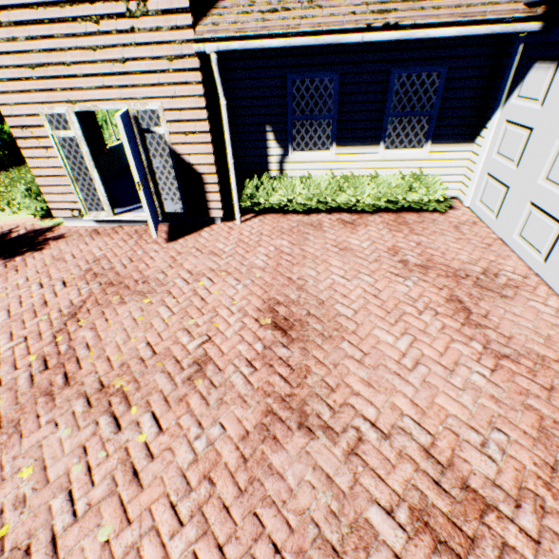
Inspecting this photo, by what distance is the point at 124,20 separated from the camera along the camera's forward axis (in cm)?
491

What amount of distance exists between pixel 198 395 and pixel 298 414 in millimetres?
1130

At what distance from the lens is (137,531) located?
2.41 meters

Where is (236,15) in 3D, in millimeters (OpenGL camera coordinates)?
(-700, 4257, -4902)

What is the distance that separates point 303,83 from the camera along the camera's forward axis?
6.55m

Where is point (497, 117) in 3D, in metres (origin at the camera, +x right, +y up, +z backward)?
(4.07, 3.03, -5.74)

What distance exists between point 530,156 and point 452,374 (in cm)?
392

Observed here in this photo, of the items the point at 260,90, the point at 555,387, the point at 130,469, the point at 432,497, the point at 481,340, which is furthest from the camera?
the point at 260,90

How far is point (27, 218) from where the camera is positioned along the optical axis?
8.06 metres

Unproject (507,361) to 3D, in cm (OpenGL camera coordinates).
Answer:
(260, -94, -351)

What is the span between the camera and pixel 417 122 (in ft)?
22.2

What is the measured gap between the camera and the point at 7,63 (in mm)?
5415

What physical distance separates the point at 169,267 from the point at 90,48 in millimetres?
3958

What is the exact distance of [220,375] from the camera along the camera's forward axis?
3.57 meters

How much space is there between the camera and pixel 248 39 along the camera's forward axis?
487 centimetres

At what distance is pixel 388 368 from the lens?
353cm

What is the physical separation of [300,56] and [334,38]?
1.56 metres

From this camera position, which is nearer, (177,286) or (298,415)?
(298,415)

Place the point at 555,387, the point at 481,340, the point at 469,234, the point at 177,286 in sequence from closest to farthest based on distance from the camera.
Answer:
the point at 555,387
the point at 481,340
the point at 177,286
the point at 469,234

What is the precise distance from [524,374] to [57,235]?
9046 millimetres

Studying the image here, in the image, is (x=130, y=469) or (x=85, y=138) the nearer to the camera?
(x=130, y=469)

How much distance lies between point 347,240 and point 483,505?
4421mm

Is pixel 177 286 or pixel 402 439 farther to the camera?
pixel 177 286
